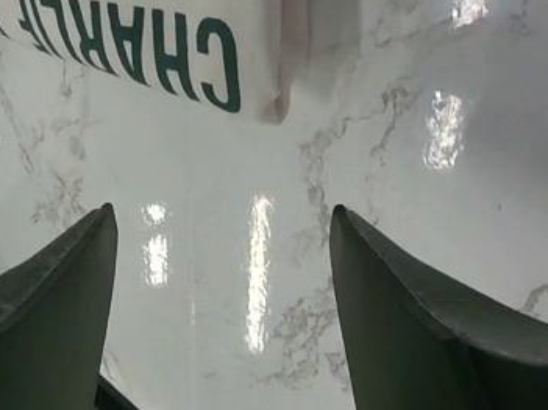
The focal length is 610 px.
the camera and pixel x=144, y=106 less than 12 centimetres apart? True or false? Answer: False.
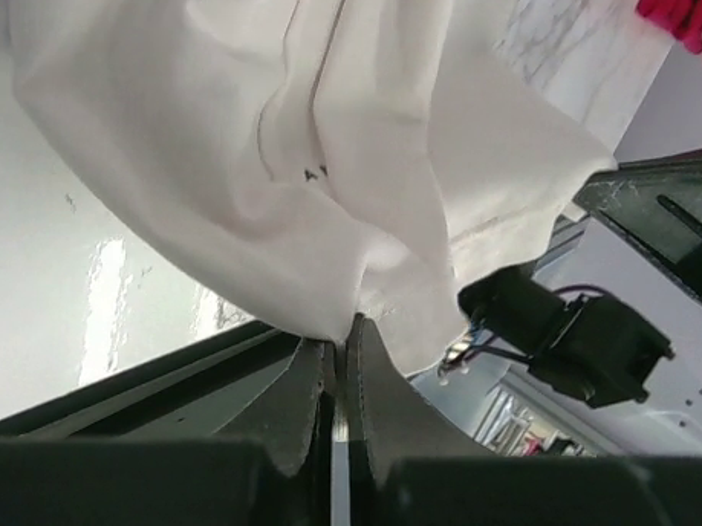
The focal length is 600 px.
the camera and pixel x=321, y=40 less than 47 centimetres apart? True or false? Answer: True.
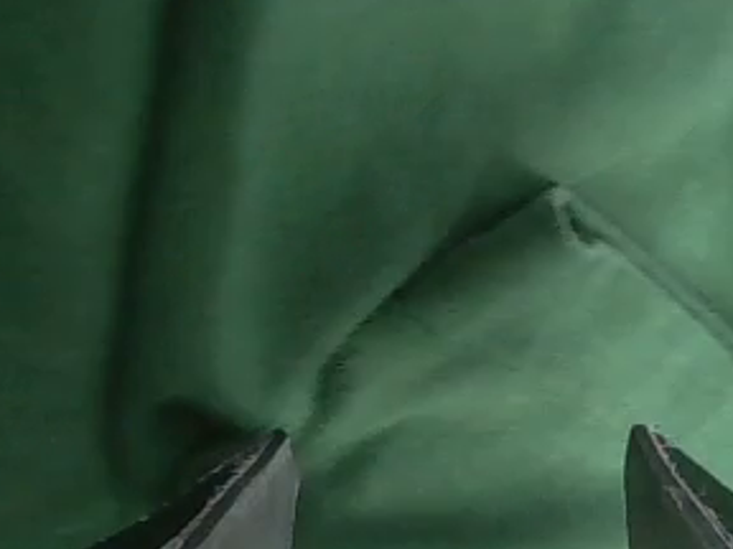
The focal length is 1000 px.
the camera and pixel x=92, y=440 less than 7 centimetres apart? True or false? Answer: False.
